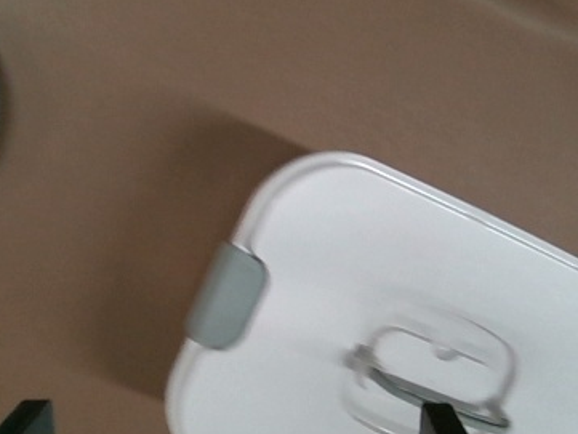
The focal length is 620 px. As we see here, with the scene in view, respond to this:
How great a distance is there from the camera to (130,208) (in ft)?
1.724

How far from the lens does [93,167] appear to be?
513mm

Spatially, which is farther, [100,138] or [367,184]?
[100,138]

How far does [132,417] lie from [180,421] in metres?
0.175

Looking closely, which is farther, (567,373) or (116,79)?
(116,79)

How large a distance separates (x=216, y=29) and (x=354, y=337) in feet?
0.904

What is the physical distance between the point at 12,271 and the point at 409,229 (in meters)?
0.330

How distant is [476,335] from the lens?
435mm

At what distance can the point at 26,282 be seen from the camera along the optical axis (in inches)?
20.43

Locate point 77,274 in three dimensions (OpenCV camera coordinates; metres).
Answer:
(-0.180, 0.049, 0.526)

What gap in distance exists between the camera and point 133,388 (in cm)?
55.5

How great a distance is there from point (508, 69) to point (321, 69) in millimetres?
177

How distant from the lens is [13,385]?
0.532m

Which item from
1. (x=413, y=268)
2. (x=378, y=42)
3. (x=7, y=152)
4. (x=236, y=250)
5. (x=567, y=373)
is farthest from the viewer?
(x=378, y=42)

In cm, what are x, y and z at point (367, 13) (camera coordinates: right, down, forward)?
(6.8, -17.7, 53.6)

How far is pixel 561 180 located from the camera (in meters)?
0.600

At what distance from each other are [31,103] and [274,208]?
0.792ft

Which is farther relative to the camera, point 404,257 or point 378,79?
point 378,79

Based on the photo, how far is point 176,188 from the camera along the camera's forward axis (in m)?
0.530

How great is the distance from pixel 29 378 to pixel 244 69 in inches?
12.78

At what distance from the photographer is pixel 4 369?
528 mm

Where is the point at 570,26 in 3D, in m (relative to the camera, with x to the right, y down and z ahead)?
(0.261, -0.177, 0.574)

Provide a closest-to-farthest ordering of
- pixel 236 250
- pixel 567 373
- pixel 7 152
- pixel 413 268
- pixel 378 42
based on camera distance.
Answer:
pixel 236 250 → pixel 413 268 → pixel 567 373 → pixel 7 152 → pixel 378 42
